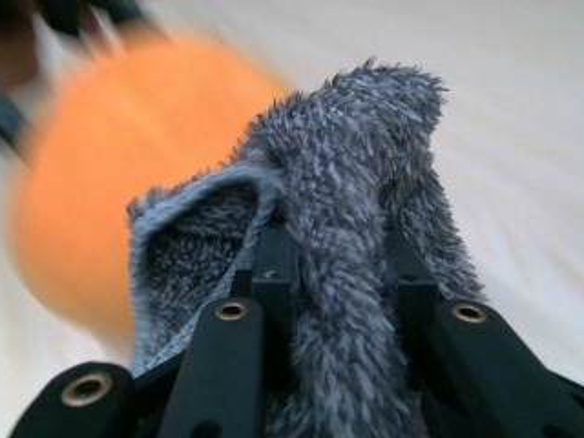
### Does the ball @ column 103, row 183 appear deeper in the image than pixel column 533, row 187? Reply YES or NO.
NO

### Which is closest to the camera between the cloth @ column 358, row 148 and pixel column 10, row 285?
the cloth @ column 358, row 148

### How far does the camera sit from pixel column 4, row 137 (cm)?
roughly 14.6 cm

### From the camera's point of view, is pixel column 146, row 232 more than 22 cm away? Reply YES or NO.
NO

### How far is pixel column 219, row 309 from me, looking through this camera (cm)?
roughly 6.9 cm

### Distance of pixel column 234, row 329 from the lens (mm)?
roughly 64 mm

